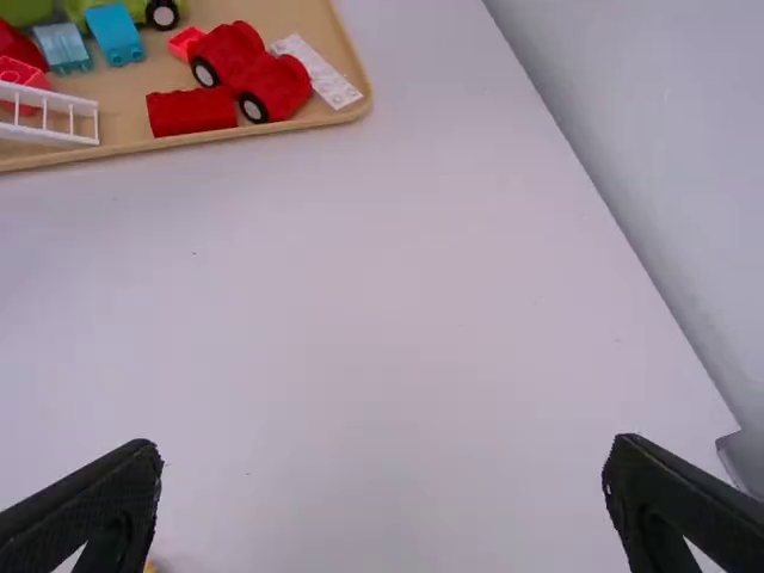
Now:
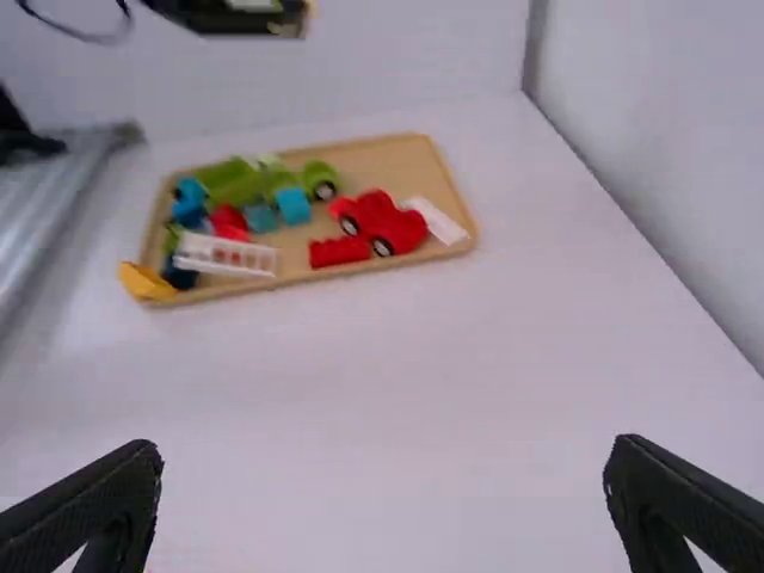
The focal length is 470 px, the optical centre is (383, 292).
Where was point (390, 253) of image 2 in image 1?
[264, 118]
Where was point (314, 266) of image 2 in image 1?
[157, 132]
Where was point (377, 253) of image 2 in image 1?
[247, 117]
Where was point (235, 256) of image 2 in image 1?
[34, 110]
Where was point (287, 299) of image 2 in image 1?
[122, 176]
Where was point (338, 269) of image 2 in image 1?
[192, 136]
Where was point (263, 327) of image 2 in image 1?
[91, 218]
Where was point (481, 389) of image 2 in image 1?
[380, 294]
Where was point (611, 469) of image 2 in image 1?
on the gripper
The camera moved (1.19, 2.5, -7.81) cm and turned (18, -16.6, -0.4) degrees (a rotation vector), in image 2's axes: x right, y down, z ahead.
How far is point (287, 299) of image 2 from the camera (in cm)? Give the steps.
Match in image 1: (122, 176)
Lens distortion: small
With the camera's turn undone = (122, 176) rotated by (-18, 16.6, 0.4) degrees = (284, 330)
Disparity in y = 330 - 299 = 31 px
Pixels from centre = 330 - 292 = 38 px
Depth = (focal length * move down - pixels from centre * move ahead) / disparity = (470 * 2.5 - 38 * (-7.81)) / 31 = (1175 - (-296.78)) / 31 = 1471.78 / 31 = 47.5 cm
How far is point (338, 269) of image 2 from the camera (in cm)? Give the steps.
Match in image 1: (192, 136)
Lens distortion: small
With the camera's turn undone = (192, 136) rotated by (-18, 16.6, 0.4) degrees = (344, 294)
Disparity in y = 294 - 269 = 25 px
Pixels from centre = 294 - 292 = 2 px
Depth = (focal length * move down - pixels from centre * move ahead) / disparity = (470 * 2.5 - 2 * (-7.81)) / 25 = (1175 - (-15.62)) / 25 = 1190.62 / 25 = 47.6 cm
